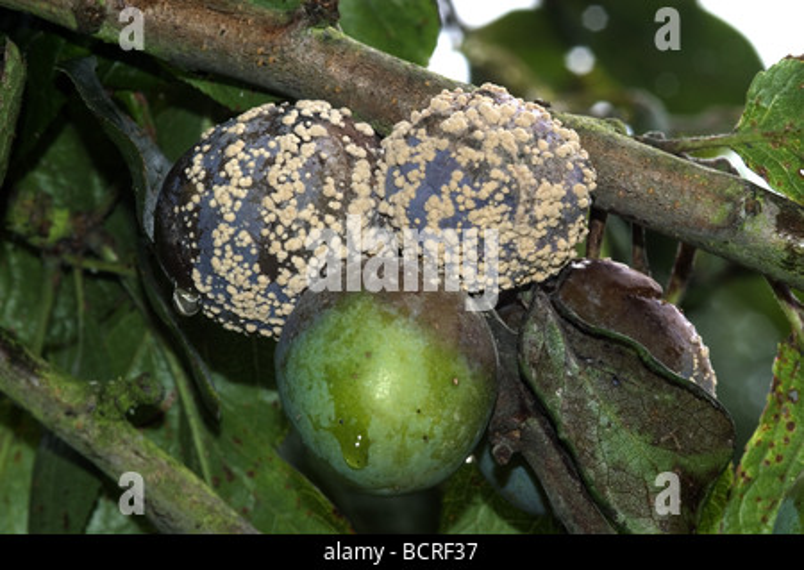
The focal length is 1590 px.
### teleop here, will the fruit cluster at x=393, y=184 fit between the pads at 4 centimetres open?
(A) No
(B) Yes
(A)

### I need the length of the mummified fruit at x=261, y=209.
(A) 4.7 centimetres
(B) 2.7 centimetres
(A)

### Could you tell me how far apart the mummified fruit at x=261, y=209 and the fruit cluster at x=393, y=184 really are? (Unit: cm)
2.4 centimetres

